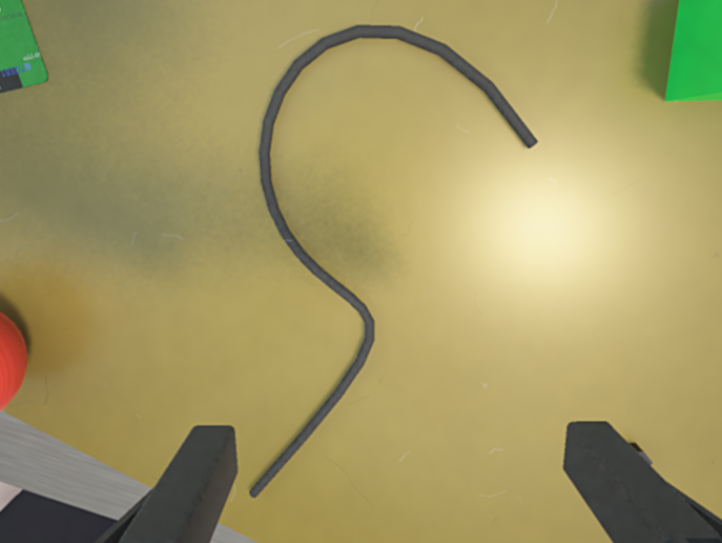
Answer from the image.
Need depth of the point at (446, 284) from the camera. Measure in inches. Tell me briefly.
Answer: The depth is 9.5 inches.
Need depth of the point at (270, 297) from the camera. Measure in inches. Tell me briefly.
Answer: The depth is 9.6 inches.
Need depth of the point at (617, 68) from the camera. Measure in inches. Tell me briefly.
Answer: The depth is 8.4 inches.
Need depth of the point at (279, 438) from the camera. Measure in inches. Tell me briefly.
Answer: The depth is 10.5 inches.
